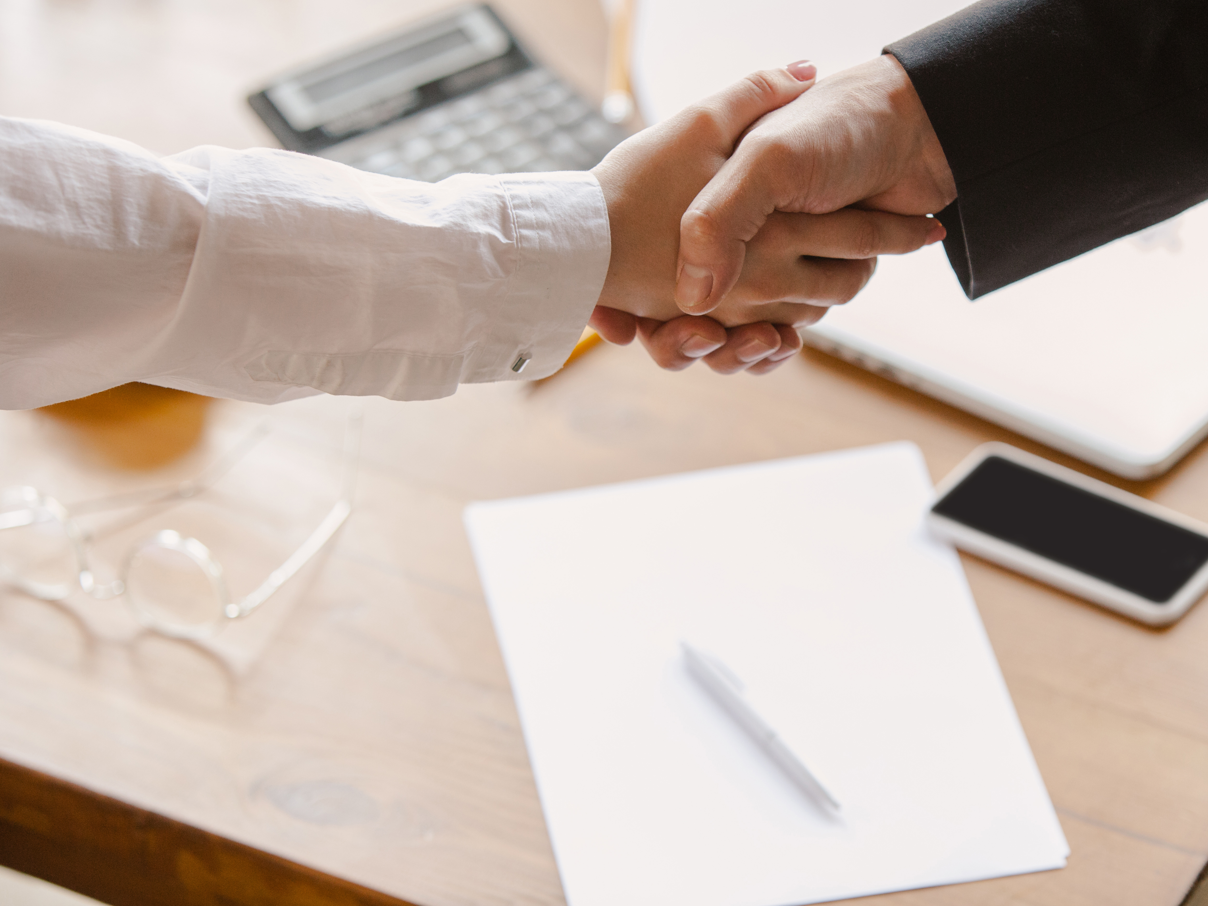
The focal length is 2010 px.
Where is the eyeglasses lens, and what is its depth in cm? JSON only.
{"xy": [173, 591], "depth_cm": 86.1}
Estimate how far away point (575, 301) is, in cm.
89.8
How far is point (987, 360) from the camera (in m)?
0.96
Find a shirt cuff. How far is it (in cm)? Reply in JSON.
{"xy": [552, 270], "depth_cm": 88.9}
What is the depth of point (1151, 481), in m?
0.93
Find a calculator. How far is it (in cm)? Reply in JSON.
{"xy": [438, 105], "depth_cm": 108.2}
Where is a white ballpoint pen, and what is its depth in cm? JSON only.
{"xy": [754, 723], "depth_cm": 82.5}
